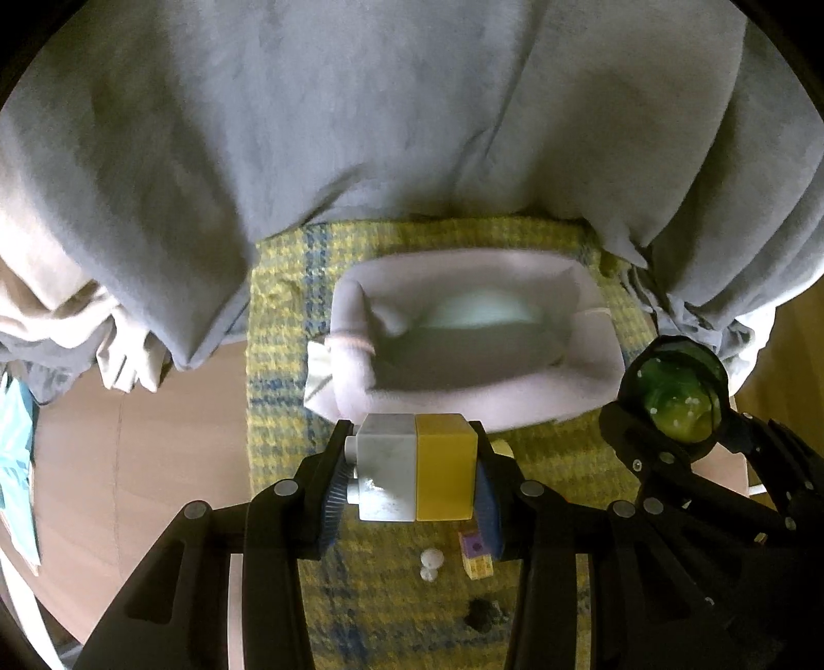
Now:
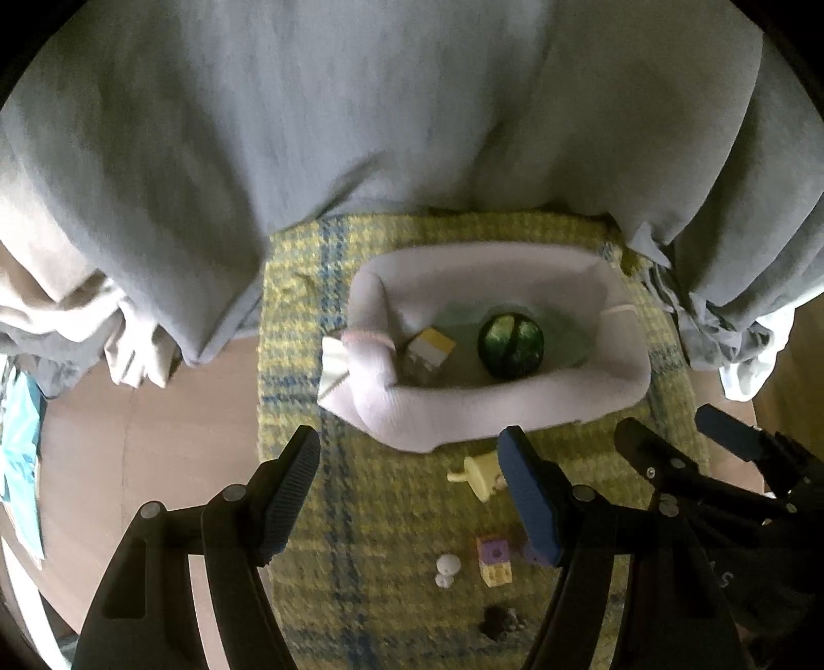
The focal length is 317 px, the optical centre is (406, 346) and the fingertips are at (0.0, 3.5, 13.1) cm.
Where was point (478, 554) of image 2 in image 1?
[460, 548]
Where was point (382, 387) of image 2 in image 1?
[363, 389]
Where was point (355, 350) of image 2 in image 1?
[337, 354]
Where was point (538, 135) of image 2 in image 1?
[513, 142]
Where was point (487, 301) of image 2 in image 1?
[467, 304]
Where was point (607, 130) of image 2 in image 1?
[580, 136]
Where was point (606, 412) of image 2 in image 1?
[582, 411]
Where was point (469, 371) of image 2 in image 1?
[448, 373]
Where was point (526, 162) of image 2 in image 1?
[502, 169]
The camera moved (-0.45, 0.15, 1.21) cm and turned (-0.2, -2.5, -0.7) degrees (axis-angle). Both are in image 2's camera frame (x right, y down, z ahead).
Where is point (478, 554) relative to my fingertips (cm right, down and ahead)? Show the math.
Same point in image 1: (460, 548)
Lens distortion: too large to triangulate
Depth ≈ 23.6 cm
Right of the camera ≈ 6.5 cm
Down from the camera ≈ 18.8 cm
Offset = (right, down, depth) − fingertips = (6.5, 18.8, 23.6) − (0.0, 3.5, 13.1) = (6.5, 15.3, 10.5) cm
Would the fingertips close on that exact spot? no
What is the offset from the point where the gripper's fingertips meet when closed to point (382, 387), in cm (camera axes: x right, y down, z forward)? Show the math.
Same point in image 1: (363, 389)
Lens distortion: small
With the camera's turn undone = (363, 389) rotated by (0.2, 2.5, 0.7) degrees = (377, 387)
Disparity in x = 377 − 382 = -5 px, too small to triangulate
Depth ≈ 19.3 cm
Right of the camera = (x − centre x) × depth ÷ focal length = (382 − 406) × 19.3 ÷ 317 = -1.5 cm
Down from the camera = (y − centre y) × depth ÷ focal length = (387 − 346) × 19.3 ÷ 317 = 2.5 cm
Offset = (right, down, depth) − fingertips = (-1.5, 2.5, 19.3) − (0.0, 3.5, 13.1) = (-1.5, -1.0, 6.2) cm
Would the fingertips close on that exact spot? no
